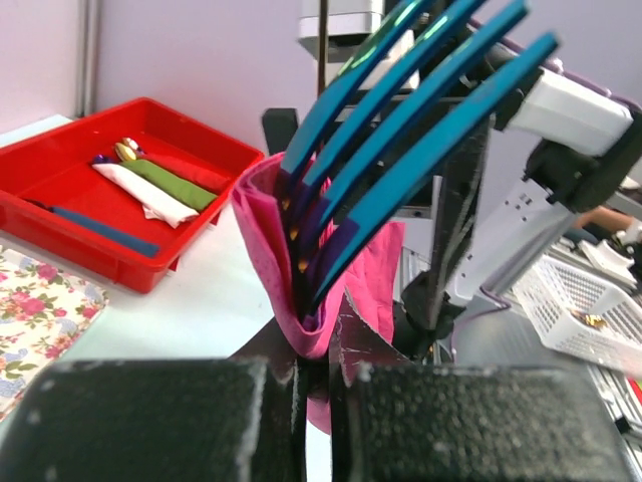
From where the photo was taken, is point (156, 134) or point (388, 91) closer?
point (388, 91)

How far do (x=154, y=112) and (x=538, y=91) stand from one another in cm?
76.3

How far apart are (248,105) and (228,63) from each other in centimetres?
8.8

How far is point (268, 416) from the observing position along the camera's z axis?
4.2 centimetres

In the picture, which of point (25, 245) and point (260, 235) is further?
point (25, 245)

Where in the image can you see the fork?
(400, 131)

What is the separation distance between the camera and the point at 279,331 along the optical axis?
0.311 ft

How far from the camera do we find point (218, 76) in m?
0.798

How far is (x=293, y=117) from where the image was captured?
232mm

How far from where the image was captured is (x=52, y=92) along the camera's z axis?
761 mm

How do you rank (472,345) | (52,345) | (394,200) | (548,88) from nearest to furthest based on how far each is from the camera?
(394,200) → (548,88) → (52,345) → (472,345)

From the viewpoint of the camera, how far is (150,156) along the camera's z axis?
77.9cm

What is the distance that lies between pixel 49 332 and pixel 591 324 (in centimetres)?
116.2

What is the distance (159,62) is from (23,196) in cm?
38.3

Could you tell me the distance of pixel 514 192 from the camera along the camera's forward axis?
51.6 cm

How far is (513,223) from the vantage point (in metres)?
0.511

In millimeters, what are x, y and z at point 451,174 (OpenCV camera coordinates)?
(73, -40, 225)

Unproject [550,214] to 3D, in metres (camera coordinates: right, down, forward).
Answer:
(0.281, -0.037, 0.484)
